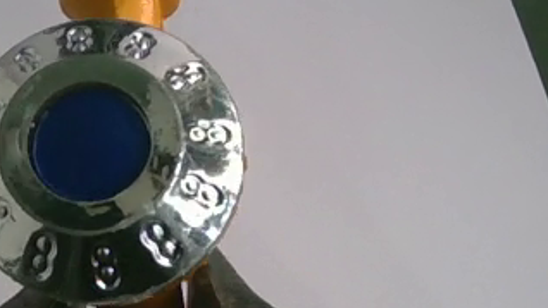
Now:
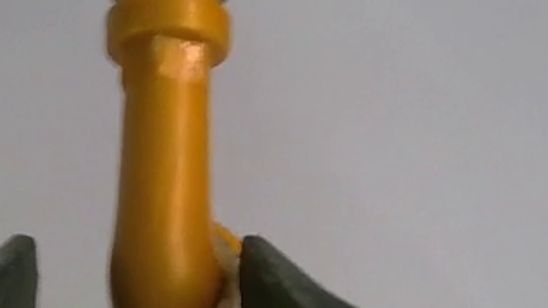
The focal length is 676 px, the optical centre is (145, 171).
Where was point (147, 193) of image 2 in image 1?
moved
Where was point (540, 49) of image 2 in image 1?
[335, 19]
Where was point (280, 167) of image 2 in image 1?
hidden
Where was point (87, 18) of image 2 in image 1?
out of view
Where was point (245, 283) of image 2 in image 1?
on the gripper
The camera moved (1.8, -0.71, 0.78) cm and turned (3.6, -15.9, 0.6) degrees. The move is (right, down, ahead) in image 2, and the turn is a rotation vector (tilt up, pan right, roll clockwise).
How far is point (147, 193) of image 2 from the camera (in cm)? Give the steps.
Same point in image 1: it moved, so can't triangulate
Depth ≈ 12.8 cm
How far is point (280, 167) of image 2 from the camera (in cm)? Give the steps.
Same point in image 1: hidden, so can't triangulate
Depth ≈ 75.5 cm
